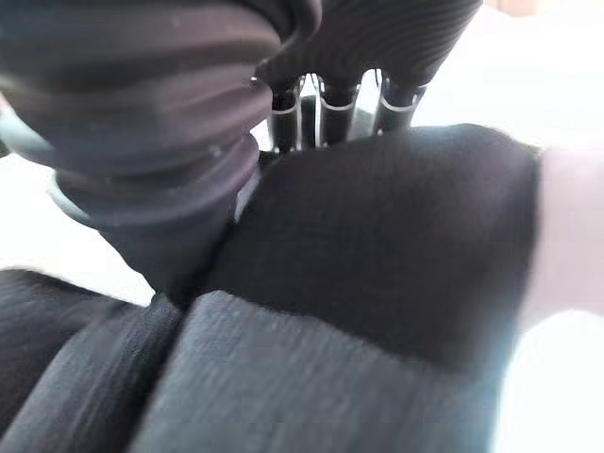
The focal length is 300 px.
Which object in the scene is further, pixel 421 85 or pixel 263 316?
pixel 421 85

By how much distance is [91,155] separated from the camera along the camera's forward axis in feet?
0.159

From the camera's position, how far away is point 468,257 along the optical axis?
0.071m

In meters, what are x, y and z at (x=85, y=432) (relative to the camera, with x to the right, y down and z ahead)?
(-0.042, 0.040, 0.061)

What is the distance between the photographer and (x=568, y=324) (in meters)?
0.072

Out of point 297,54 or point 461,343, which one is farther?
point 297,54

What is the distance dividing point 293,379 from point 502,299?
5.0cm

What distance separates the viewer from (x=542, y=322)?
71 mm

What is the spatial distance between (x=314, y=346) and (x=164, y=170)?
0.153 feet

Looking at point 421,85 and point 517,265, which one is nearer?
point 517,265

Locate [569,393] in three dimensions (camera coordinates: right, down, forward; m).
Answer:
(0.086, 0.046, 0.089)

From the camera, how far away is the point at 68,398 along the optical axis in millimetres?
64

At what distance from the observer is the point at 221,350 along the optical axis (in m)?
0.064

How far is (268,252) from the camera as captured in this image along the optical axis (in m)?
0.070

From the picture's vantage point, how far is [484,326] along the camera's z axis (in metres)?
0.065

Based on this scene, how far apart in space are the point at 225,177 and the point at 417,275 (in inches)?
1.95

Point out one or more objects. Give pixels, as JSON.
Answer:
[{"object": "black garment", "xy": [377, 245]}]

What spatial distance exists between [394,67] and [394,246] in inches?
2.13
